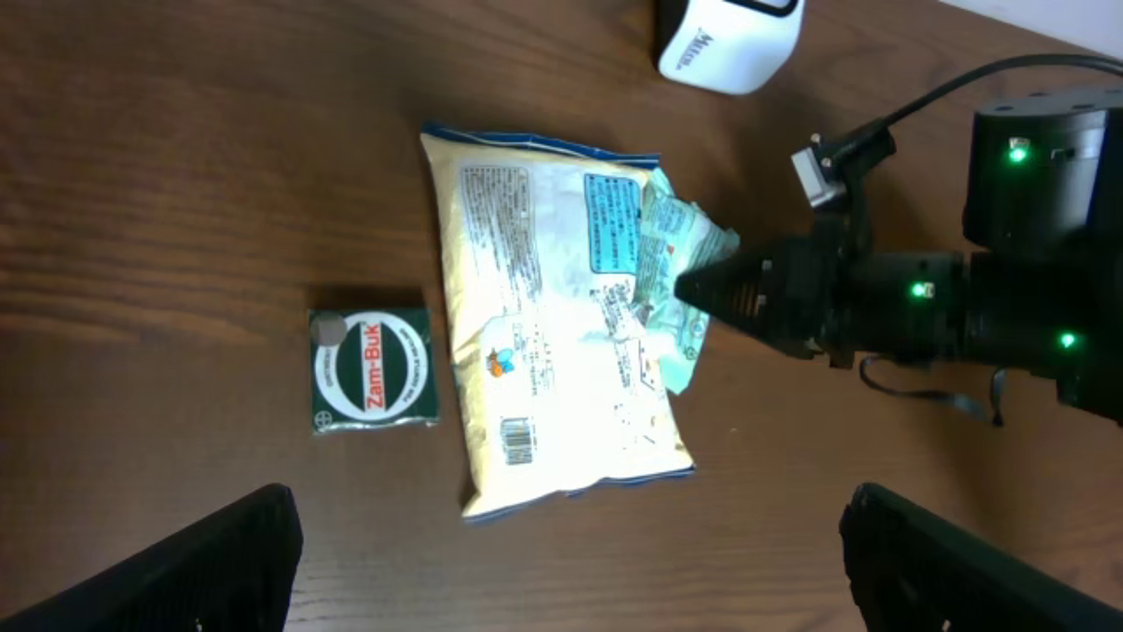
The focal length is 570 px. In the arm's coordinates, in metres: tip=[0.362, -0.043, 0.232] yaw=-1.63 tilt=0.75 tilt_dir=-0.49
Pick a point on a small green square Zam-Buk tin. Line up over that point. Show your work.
Small green square Zam-Buk tin: pixel (372, 344)
Spot straight below the gripper: (407, 461)
Offset right in the picture ≈ -0.024 m
Offset up in the picture ≈ 0.060 m
Picture right, in the arm's axes = (cos(yaw), sin(yaw)) = (cos(-1.63), sin(-1.63)) = (-0.059, -0.998)
Picture up, in the arm's axes = (-sin(yaw), cos(yaw)) = (0.998, -0.059)
Move = offset right · picture right + offset up · picture up = -0.024 · (-0.059, -0.998) + 0.060 · (0.998, -0.059) = (0.061, 0.020) m
New position = tip + move = (0.362, -0.043) + (0.061, 0.020) = (0.423, -0.023) m
Distance to move = √(0.061² + 0.020²) = 0.064 m
Already lined up (within 0.02 m)? 0.064 ≥ 0.02, so no
